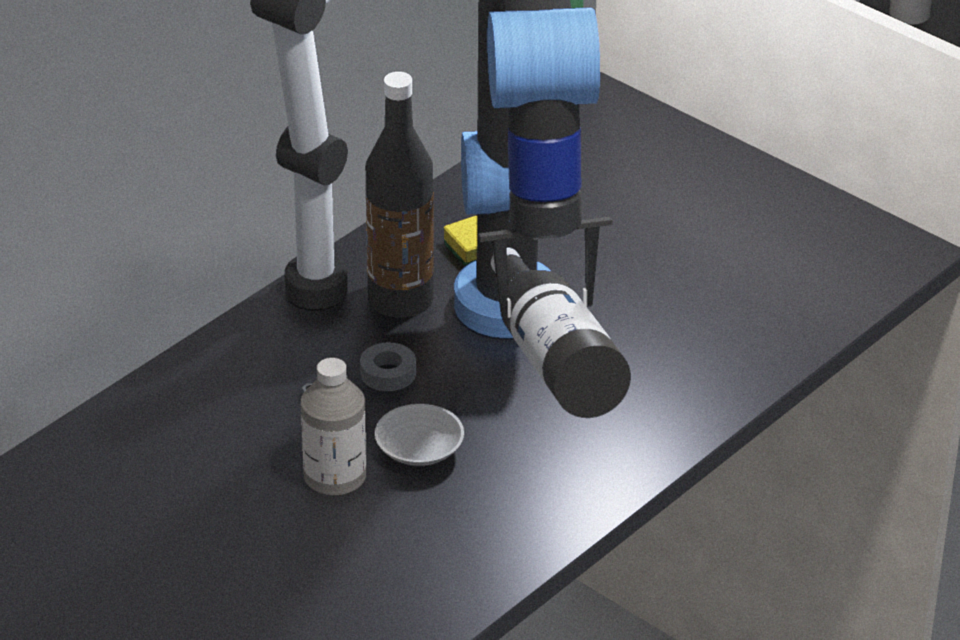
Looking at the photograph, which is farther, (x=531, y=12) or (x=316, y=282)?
(x=316, y=282)

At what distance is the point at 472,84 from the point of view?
5384 mm

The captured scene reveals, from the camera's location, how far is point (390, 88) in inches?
127.71

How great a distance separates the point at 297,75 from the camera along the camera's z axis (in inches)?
126.57

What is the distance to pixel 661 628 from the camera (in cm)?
428.4

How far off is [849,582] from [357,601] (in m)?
1.10

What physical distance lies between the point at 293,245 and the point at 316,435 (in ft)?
6.23

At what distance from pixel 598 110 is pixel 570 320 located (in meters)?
0.92

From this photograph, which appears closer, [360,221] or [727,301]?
[727,301]

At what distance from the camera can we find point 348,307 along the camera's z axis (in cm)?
342.3

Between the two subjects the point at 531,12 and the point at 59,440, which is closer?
the point at 531,12

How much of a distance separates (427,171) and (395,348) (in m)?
0.20

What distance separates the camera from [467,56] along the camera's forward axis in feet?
17.90

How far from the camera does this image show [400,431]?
10.640 feet

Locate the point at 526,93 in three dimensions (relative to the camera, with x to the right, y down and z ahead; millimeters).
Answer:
(44, -214, 2809)

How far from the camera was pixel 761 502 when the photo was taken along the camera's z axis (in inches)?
157.32

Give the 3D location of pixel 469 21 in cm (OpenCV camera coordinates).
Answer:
(-2.0, -55.6, 554.8)

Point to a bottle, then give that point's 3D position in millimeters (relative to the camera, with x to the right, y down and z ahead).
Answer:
[399, 210], at (-90, -122, 3315)
